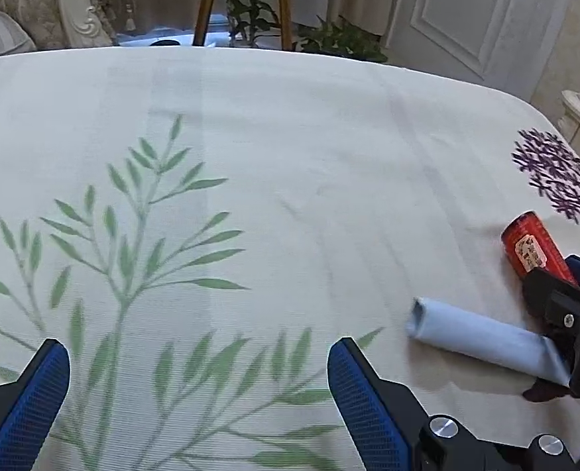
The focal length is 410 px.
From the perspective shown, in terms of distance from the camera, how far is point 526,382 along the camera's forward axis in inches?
5.79

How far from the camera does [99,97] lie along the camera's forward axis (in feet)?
0.717

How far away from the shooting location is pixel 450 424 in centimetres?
8.0

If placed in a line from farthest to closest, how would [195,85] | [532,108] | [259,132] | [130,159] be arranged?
[532,108] → [195,85] → [259,132] → [130,159]

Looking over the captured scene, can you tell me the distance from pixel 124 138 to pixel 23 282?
97mm

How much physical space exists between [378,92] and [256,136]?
0.109 meters

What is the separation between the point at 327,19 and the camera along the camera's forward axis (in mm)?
1858

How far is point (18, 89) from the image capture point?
0.216 m

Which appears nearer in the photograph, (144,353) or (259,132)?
(144,353)

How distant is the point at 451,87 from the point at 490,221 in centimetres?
15.3

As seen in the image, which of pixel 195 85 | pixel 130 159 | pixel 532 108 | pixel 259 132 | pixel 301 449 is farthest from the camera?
pixel 532 108

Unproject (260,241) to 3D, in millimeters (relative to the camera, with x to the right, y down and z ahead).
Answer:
(-12, 2, 169)

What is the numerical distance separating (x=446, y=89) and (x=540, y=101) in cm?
139.6

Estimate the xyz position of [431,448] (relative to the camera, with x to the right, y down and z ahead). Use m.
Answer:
(0.032, 0.044, 0.074)

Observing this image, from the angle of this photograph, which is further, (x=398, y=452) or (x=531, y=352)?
(x=531, y=352)

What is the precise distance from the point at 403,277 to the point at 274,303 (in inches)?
2.32

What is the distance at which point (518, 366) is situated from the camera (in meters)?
0.147

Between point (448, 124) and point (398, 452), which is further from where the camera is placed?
point (448, 124)

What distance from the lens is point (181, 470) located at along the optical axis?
0.105 metres

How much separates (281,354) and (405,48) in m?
2.122

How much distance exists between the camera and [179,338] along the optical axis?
0.439 ft

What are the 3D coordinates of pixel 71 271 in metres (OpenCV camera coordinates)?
(-0.083, 0.014, 0.141)

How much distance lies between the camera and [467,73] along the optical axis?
1611 millimetres
